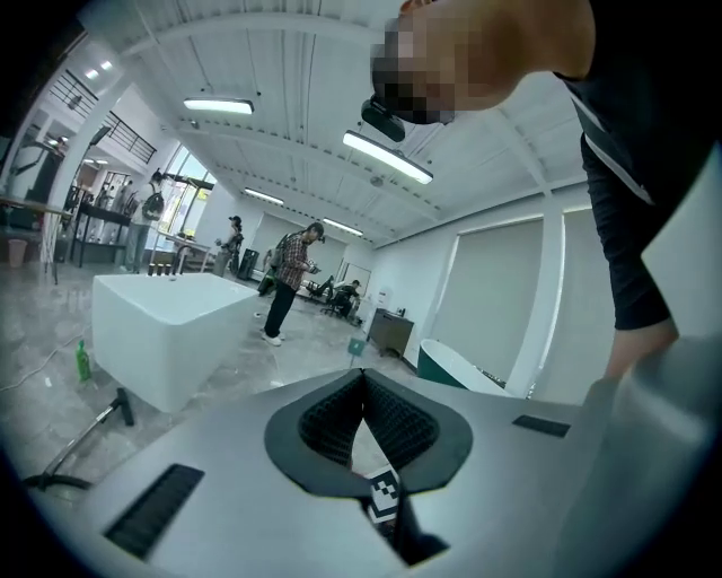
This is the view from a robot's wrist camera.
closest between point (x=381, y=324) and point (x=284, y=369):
point (x=284, y=369)
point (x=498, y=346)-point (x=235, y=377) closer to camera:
point (x=235, y=377)
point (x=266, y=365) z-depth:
4.8 feet
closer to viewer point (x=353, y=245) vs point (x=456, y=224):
point (x=456, y=224)
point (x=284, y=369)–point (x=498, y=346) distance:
7.9 feet
